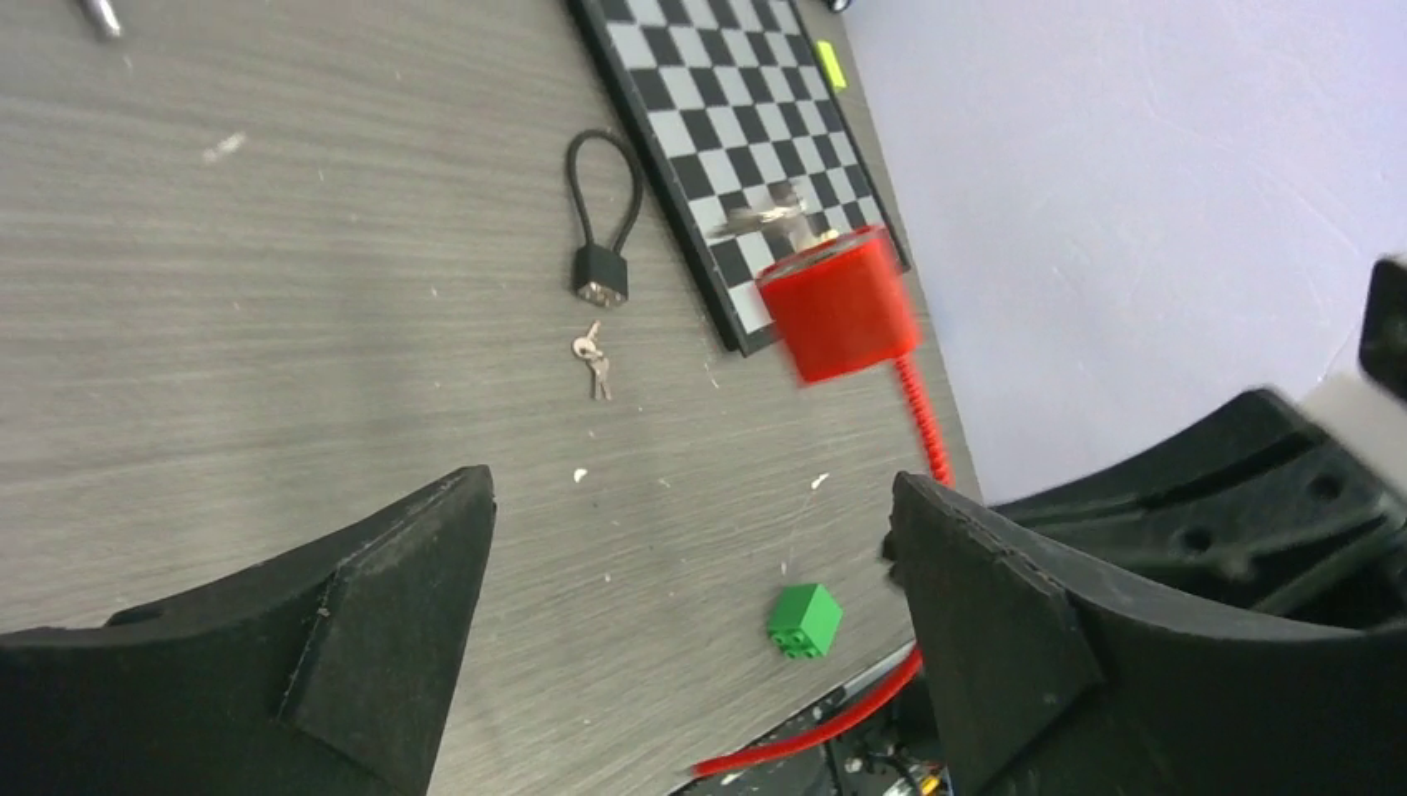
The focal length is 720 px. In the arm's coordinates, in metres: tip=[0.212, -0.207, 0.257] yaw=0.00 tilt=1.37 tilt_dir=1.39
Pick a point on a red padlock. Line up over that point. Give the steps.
Red padlock: at (833, 291)
Going straight down, the gripper lands at: (309, 610)
Offset right in the image ≈ 0.027 m
Offset up in the image ≈ 0.051 m
Image right, in the arm's axes = (cos(yaw), sin(yaw)) = (cos(0.00), sin(0.00)) = (1.000, 0.000)
Image up, in the arm's axes = (-sin(yaw), cos(yaw)) = (0.000, 1.000)
Move = offset right × image right + offset up × image up = 0.027 × (1.000, 0.000) + 0.051 × (0.000, 1.000) = (0.027, 0.051) m
New position = tip + move = (0.212, -0.207) + (0.027, 0.051) = (0.239, -0.156) m
Length of the move = √(0.027² + 0.051²) = 0.058 m
Lined up before moving (within 0.02 m)? 0.058 ≥ 0.02, so no
